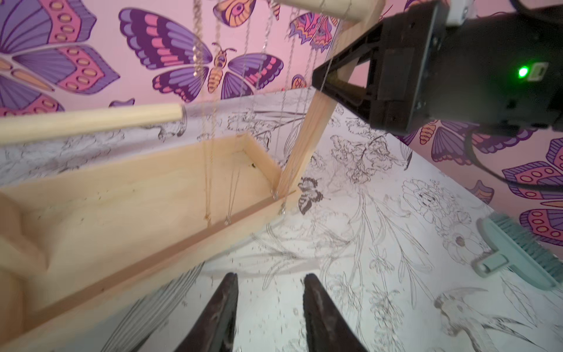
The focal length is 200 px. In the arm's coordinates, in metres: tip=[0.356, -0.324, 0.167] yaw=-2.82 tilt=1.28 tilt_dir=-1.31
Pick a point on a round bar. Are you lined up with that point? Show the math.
Round bar: at (96, 119)
Going straight down, the gripper lands at: (240, 340)
Error right in the image ≈ -0.129 m
Error up in the image ≈ 0.094 m
Image right, in the arm's axes = (cos(yaw), sin(yaw)) = (cos(-2.82), sin(-2.82)) = (-0.949, -0.316)
Image up, in the arm's axes = (-sin(yaw), cos(yaw)) = (0.316, -0.949)
Move = error right * image right + error up * image up = -0.129 * (-0.949, -0.316) + 0.094 * (0.316, -0.949) = (0.152, -0.048) m
Target = tip + move = (0.356, -0.324) + (0.152, -0.048) = (0.508, -0.372) m
Distance to move = sqrt(0.152^2 + (-0.048)^2) = 0.159 m
Lined up (within 0.02 m)? 0.159 >= 0.02, so no
